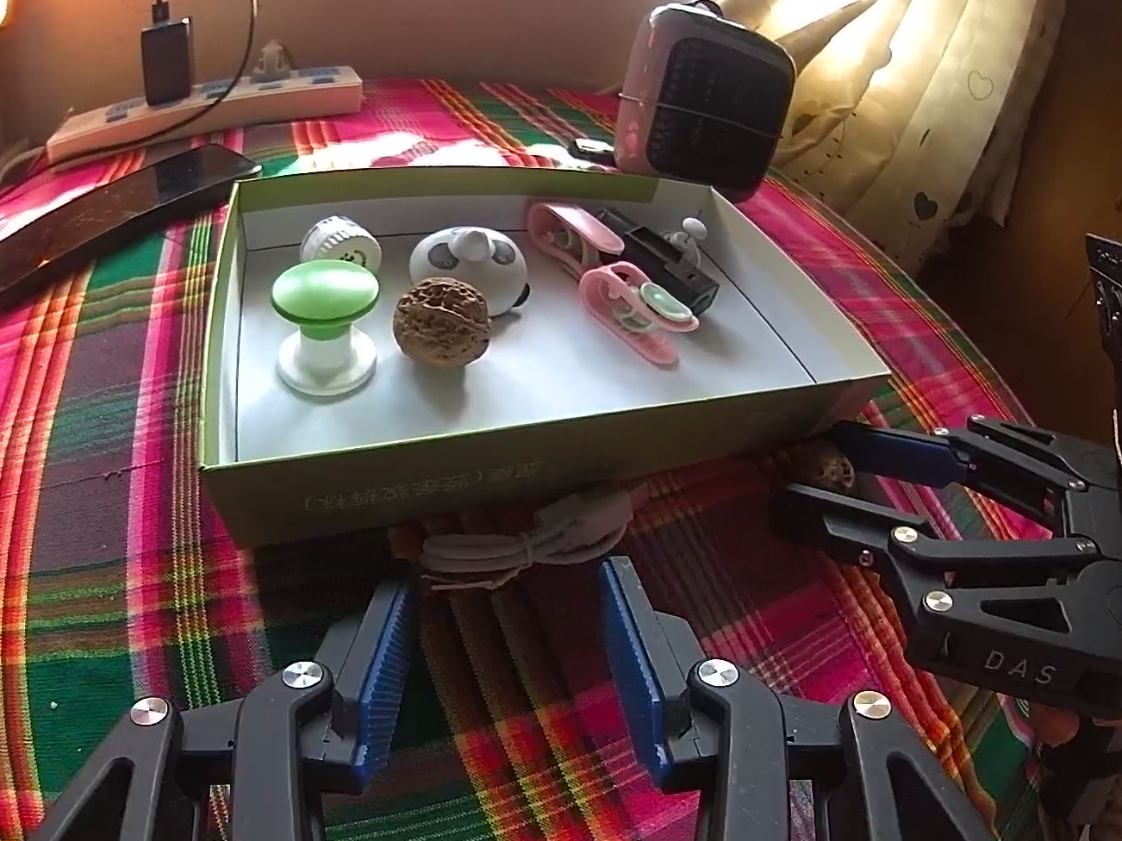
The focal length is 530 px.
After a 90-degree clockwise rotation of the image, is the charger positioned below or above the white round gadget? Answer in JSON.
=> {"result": "above"}
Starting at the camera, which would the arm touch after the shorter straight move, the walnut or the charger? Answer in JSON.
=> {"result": "the walnut"}
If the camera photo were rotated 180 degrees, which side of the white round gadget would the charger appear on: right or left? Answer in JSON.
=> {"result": "right"}
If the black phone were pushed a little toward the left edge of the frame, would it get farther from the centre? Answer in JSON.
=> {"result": "yes"}
